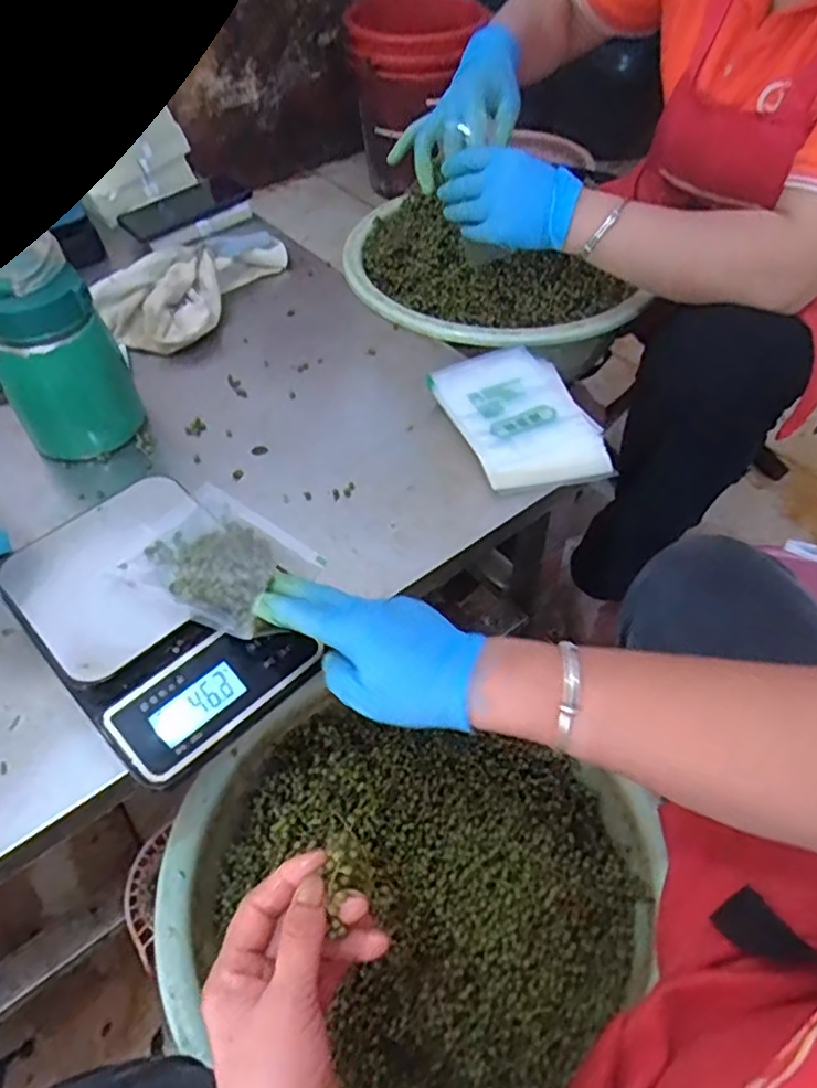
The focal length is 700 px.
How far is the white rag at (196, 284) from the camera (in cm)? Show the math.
Edges: (112, 334), (282, 241)
Physical size: about 22.4 cm
Apparent size = sqrt((282 - 112)^2 + (334 - 241)^2) = 194 px
Depth = focal length * physical size / apparent size = 700 * 22.4 / 194 = 80.8 cm
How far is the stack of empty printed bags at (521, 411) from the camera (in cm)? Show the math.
Edges: (429, 376), (615, 474)
Physical size: about 19.5 cm
Apparent size = sqrt((615 - 429)^2 + (474 - 376)^2) = 210 px
Depth = focal length * physical size / apparent size = 700 * 19.5 / 210 = 65.0 cm
